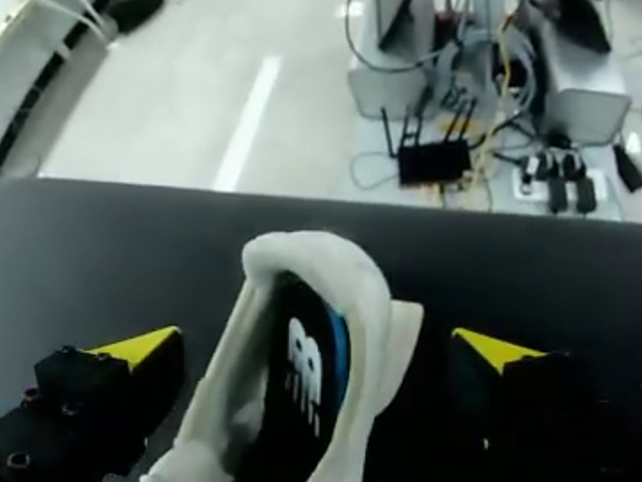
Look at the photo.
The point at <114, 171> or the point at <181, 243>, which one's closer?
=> point at <181, 243>
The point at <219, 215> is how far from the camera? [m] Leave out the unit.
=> 0.31
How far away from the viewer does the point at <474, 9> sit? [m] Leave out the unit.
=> 0.73
